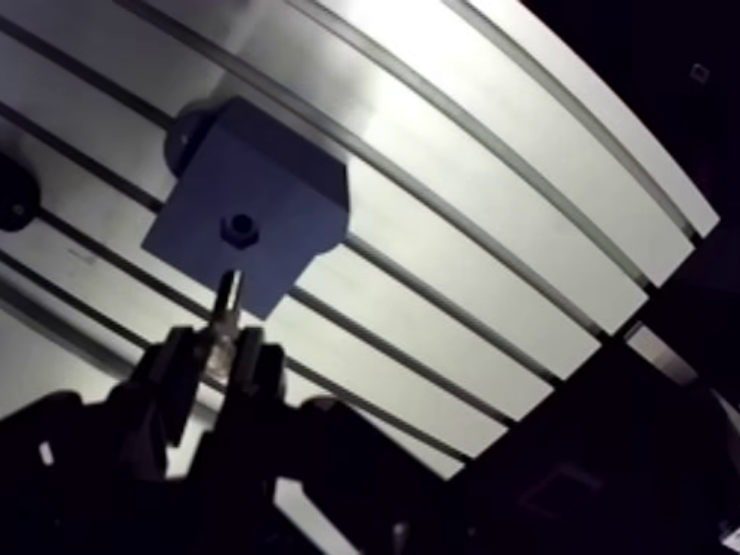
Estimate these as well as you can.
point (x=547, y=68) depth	0.29 metres
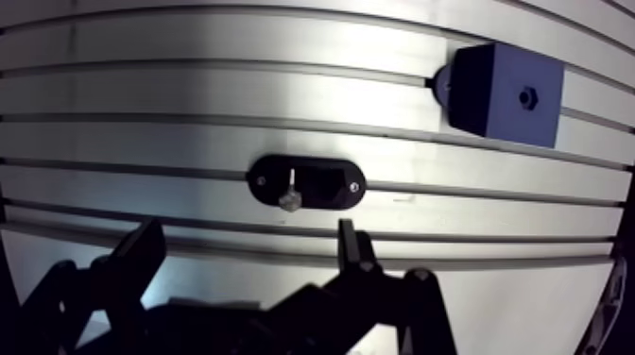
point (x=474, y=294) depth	0.36 metres
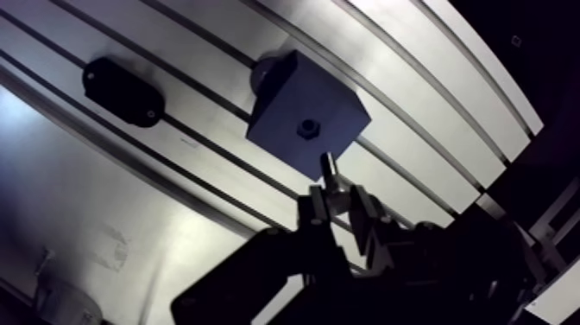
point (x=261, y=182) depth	0.38 metres
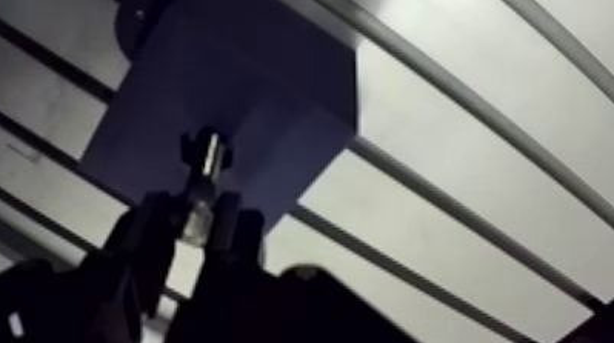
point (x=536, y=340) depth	0.35 metres
